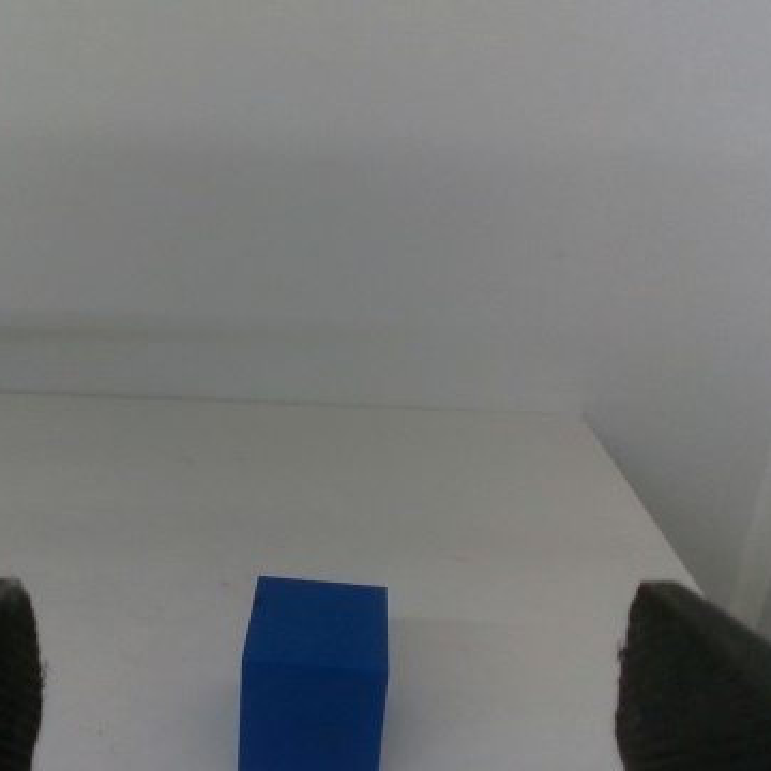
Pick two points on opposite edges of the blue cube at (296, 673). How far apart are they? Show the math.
True size ≈ 4.9 cm
Edges: (240, 672), (386, 677)
Apparent size = sqrt((386 - 240)^2 + (677 - 672)^2) = 146 px
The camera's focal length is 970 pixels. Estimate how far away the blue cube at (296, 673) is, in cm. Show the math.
Depth = focal length * true size / apparent size = 970 * 4.9 / 146 = 32.6 cm
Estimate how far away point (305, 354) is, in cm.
65.2
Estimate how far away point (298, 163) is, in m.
0.603
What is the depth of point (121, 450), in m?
0.589
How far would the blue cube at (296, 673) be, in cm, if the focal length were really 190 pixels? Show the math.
Depth = focal length * true size / apparent size = 190 * 4.9 / 146 = 6.4 cm
